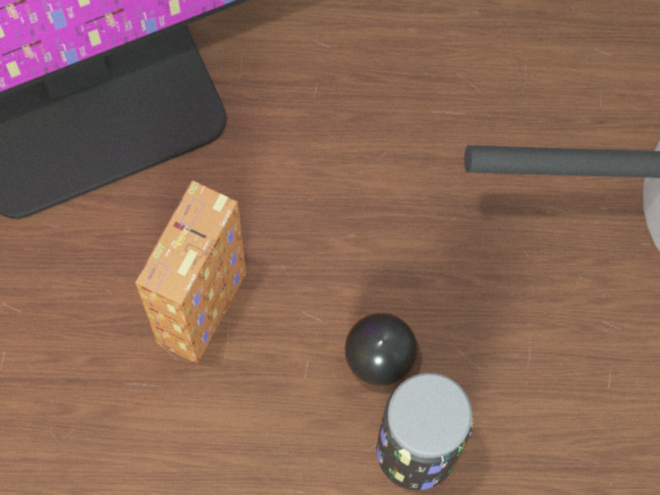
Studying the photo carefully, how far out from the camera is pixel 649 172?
48.64 inches

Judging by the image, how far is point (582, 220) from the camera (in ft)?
4.401

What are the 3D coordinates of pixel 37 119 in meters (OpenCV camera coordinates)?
(-0.257, -0.113, 1.352)

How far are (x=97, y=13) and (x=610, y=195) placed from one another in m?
0.469

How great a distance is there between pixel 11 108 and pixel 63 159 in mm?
68

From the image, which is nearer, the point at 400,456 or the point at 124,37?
the point at 400,456

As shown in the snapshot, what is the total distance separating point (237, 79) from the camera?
1378 mm

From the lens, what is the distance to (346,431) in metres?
1.280

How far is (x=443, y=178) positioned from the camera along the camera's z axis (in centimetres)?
135.2

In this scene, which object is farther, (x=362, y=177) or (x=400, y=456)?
(x=362, y=177)

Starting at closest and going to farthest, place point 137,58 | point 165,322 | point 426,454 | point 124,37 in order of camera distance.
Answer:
point 426,454 < point 165,322 < point 124,37 < point 137,58

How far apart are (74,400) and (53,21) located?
0.314m

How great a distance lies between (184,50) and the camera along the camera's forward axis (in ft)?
4.511

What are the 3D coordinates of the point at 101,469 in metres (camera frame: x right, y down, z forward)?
(-0.188, 0.182, 1.267)

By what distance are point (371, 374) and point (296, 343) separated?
8.5 centimetres

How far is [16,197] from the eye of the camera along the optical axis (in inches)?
52.33

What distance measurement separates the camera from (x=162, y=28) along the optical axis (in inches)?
51.19

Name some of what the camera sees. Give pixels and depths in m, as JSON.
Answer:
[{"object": "ball", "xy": [381, 349], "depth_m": 1.241}]
